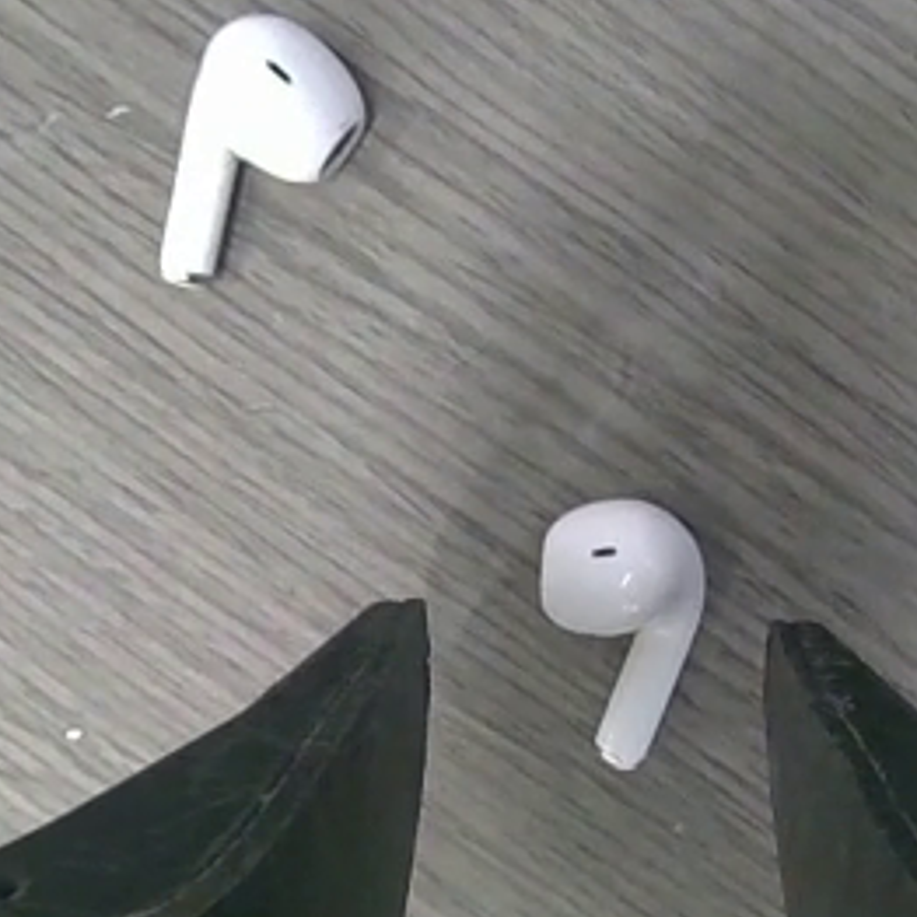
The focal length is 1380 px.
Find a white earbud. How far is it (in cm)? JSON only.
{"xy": [621, 561], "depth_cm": 15.0}
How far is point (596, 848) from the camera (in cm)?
16.4
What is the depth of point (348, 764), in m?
0.108
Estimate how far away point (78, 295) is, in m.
0.160
